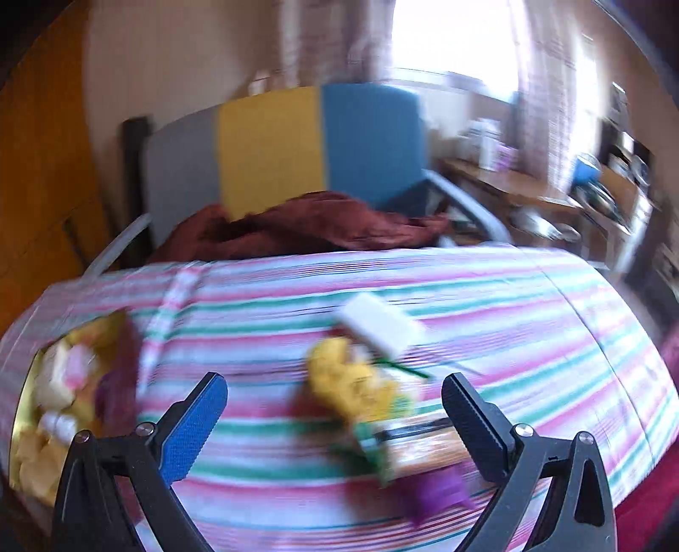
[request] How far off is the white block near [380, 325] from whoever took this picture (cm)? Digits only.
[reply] 29.2
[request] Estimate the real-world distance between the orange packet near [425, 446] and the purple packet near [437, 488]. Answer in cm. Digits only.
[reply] 3.7
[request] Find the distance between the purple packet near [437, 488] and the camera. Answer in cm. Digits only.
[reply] 14.2
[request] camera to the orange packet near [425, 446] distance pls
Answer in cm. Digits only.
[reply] 16.2
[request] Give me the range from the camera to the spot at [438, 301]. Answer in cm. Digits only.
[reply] 34.1
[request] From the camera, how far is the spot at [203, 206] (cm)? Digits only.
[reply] 85.9
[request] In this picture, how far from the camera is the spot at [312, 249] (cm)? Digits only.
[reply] 49.2
